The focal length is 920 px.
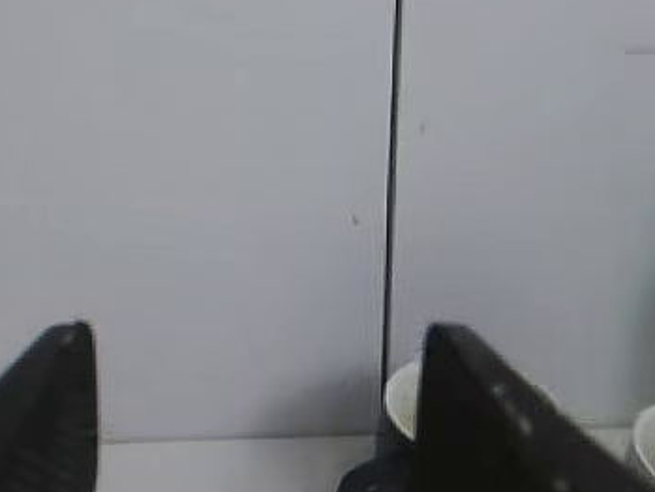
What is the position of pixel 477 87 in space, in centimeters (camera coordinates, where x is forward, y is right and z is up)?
(47.5, 7.6, 8.1)

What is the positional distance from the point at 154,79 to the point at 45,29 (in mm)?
58

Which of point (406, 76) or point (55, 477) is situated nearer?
point (55, 477)

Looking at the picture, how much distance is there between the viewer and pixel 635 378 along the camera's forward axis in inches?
22.40

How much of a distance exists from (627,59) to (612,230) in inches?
3.75

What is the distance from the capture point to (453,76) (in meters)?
0.47

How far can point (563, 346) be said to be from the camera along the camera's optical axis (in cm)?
55.3

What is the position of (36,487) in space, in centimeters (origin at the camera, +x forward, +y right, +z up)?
(9.1, -2.8, -2.3)

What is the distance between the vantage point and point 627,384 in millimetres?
570

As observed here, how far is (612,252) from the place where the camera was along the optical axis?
1.737 feet

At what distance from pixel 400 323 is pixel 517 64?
155mm

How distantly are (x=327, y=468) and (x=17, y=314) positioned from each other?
0.19 meters

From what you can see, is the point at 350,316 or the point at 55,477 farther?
the point at 350,316

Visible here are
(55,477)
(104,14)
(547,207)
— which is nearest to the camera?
(55,477)

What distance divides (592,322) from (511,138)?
125mm

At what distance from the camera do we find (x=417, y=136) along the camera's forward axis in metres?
0.48

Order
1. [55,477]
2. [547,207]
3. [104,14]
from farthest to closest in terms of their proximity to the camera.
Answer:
1. [547,207]
2. [104,14]
3. [55,477]

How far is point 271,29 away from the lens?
44.4 centimetres

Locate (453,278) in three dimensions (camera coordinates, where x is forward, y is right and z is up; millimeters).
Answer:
(521, 68, -17)

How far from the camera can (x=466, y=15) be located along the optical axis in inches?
18.03

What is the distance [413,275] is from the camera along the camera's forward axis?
1.691ft

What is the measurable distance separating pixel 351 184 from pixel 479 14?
10.7cm
